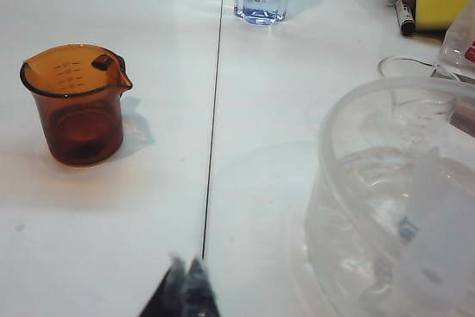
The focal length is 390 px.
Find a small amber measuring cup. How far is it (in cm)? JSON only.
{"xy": [77, 82], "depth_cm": 27.3}
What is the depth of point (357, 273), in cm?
20.7
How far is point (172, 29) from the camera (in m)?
0.422
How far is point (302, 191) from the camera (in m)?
0.261
